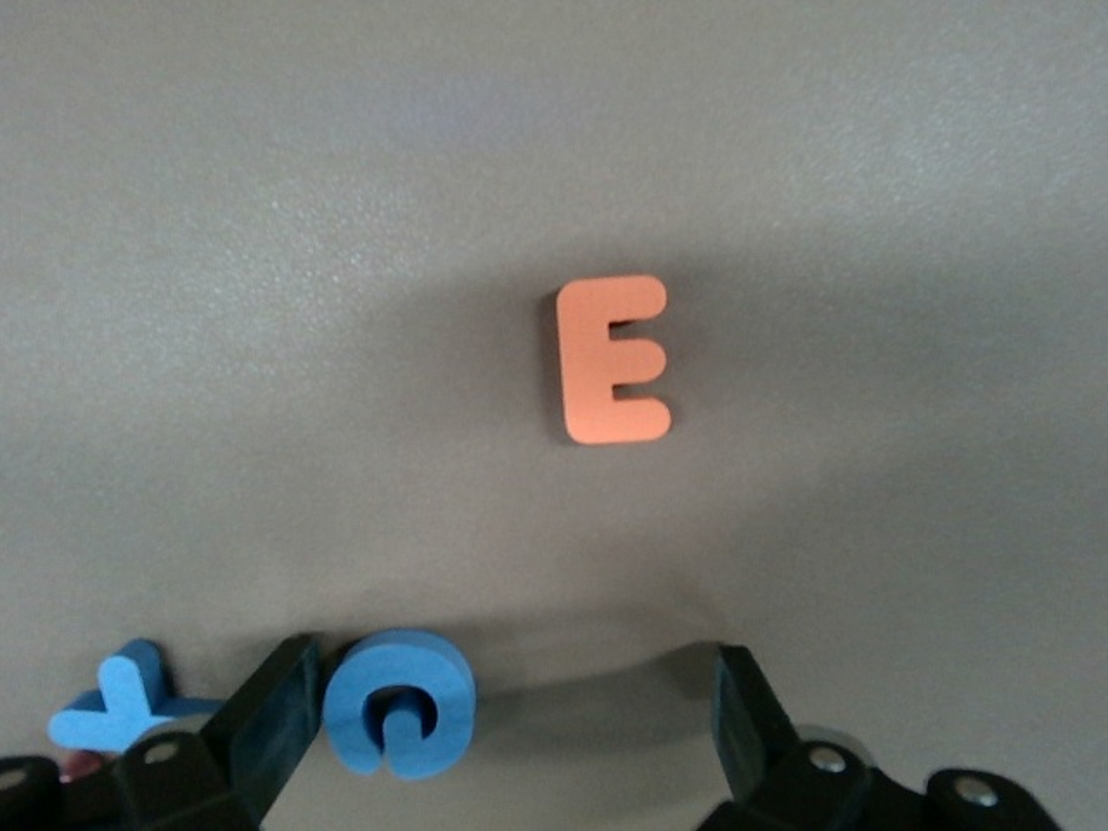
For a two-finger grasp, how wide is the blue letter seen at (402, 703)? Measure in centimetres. 3.2 centimetres.
